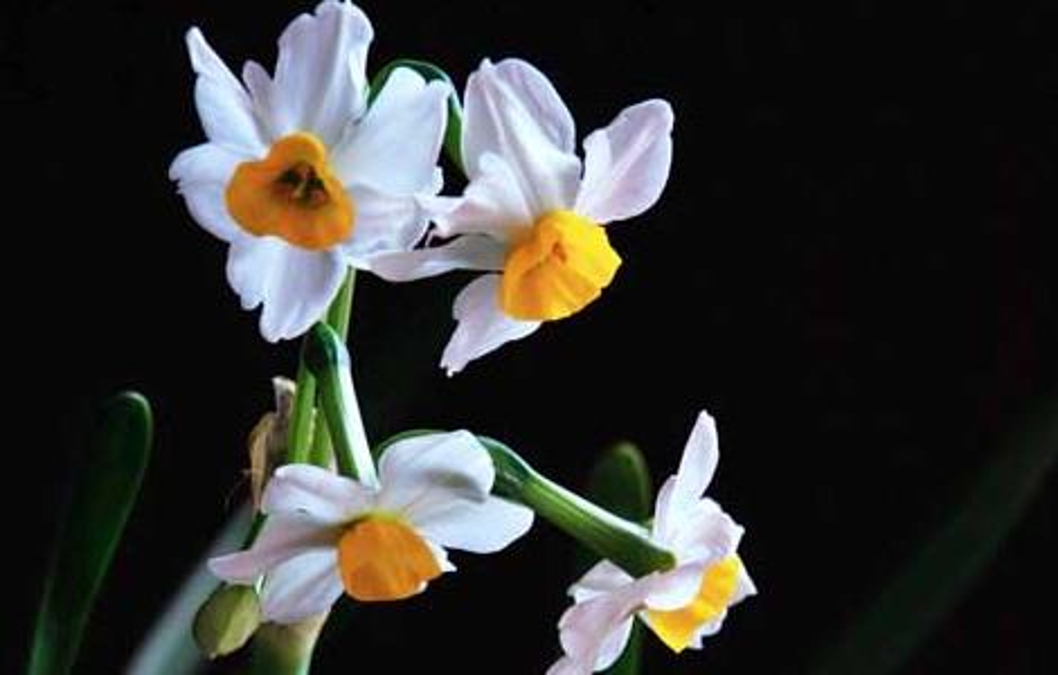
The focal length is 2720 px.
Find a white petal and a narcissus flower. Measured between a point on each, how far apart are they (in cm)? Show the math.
White petal: at (523, 131), depth ~ 26.2 cm
Narcissus flower: at (374, 527), depth ~ 25.7 cm
Difference in the image plane ~ 4.0 cm
Depth difference = 26.2 - 25.7 = 0.5 cm
Total distance = sqrt(difference in the image plane**2 + depth difference**2) = sqrt(4.0**2 + 0.5**2) = 4.0 cm
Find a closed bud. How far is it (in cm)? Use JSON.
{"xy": [226, 619], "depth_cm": 26.8}
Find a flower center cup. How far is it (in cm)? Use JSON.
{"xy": [291, 196], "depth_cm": 25.9}
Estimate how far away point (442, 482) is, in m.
0.254
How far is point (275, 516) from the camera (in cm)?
25.6
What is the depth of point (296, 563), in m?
0.262
